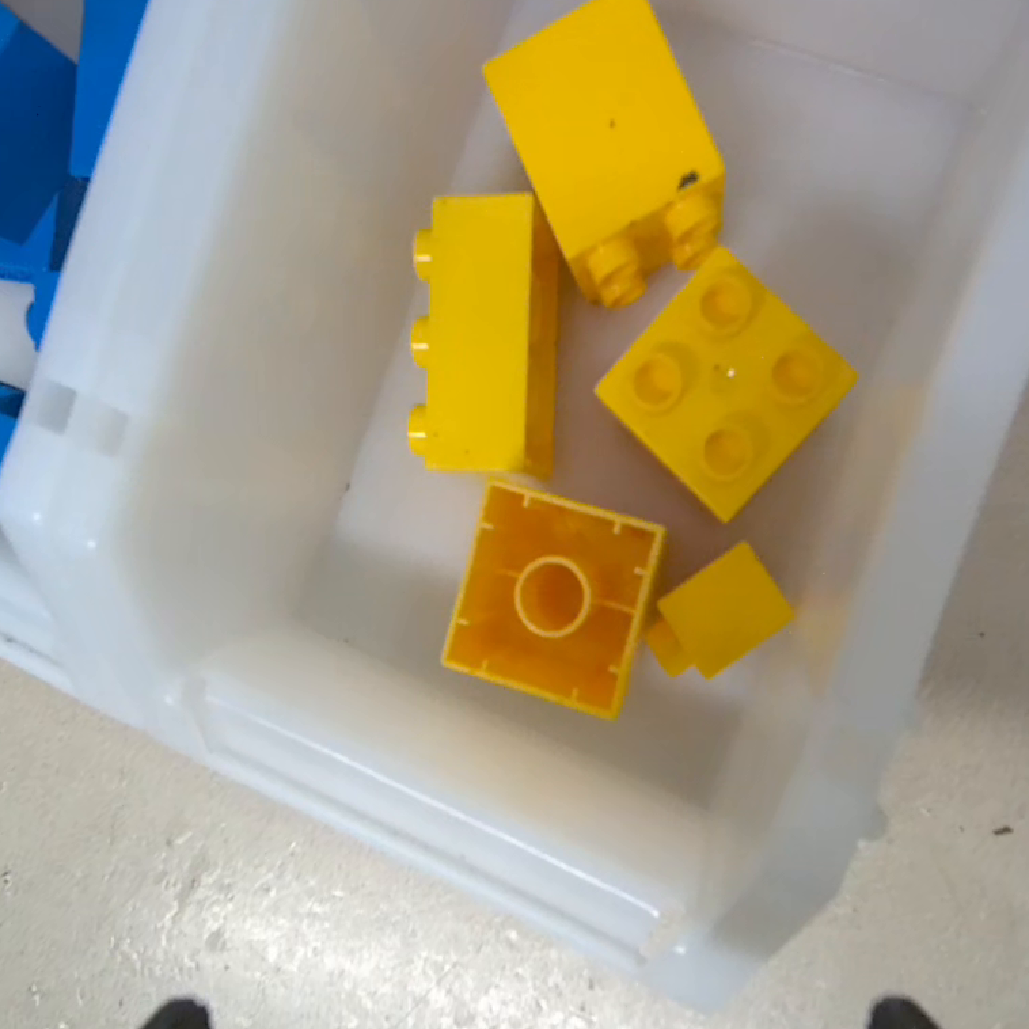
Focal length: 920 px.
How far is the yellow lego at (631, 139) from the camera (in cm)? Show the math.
Real size ≈ 3.2 cm
Endpoints: (532, 185), (697, 109)
Apparent size = sqrt((697 - 532)^2 + (185 - 109)^2) = 182 px
Depth = focal length * real size / apparent size = 920 * 3.2 / 182 = 16.2 cm
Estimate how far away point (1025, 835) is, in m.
0.183
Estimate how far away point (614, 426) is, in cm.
19.6
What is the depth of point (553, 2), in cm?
19.7
